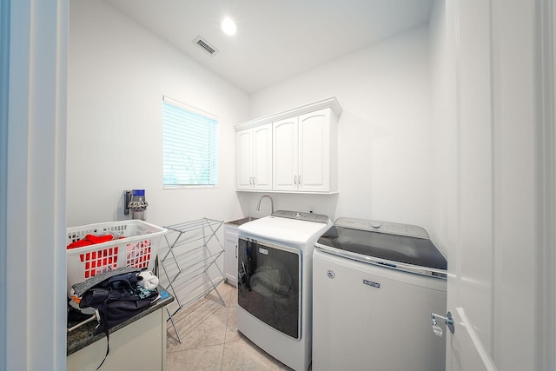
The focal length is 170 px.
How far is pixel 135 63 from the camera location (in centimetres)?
159

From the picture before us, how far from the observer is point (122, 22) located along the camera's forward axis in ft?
4.94

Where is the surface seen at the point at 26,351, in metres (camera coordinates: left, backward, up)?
(0.47, -0.32, -0.31)

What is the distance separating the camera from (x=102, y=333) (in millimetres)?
796

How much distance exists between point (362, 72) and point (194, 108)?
202cm

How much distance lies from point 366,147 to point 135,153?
7.72 ft

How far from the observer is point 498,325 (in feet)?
1.30

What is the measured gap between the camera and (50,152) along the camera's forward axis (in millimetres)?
355

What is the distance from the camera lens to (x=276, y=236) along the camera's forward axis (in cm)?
143

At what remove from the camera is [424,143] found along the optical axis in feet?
5.23

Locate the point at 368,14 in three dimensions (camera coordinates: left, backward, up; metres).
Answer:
(-0.82, -1.52, 1.55)

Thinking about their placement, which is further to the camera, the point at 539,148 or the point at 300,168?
the point at 300,168

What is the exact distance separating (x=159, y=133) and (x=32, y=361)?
1.85m

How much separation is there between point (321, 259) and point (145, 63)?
2424 mm

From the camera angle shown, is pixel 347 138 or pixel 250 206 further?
pixel 250 206

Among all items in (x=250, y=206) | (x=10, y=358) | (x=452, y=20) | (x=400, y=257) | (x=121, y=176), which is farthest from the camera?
(x=250, y=206)

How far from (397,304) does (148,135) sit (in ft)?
7.96

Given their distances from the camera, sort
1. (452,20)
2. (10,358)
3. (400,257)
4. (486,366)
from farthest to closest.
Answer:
(400,257), (452,20), (486,366), (10,358)

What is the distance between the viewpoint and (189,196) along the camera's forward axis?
79.6 inches

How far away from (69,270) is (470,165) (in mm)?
1753

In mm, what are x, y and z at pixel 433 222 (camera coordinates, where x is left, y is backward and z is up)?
(-1342, -1454, -323)

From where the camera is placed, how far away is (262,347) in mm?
1483
